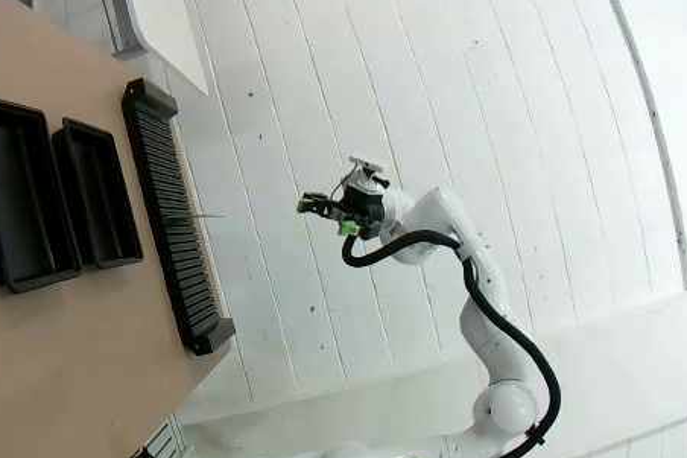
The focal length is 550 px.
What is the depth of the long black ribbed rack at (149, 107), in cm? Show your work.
Physical span: about 47.7 cm
Opposite edges: (141, 80), (212, 352)
Span in the image = sqrt((212 - 141)^2 + (352 - 80)^2) = 281 px
Depth = focal length * physical span / span in the image = 550 * 47.7 / 281 = 93.4 cm
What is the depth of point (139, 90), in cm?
85.6
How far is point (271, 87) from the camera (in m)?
2.001
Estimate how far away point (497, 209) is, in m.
1.919
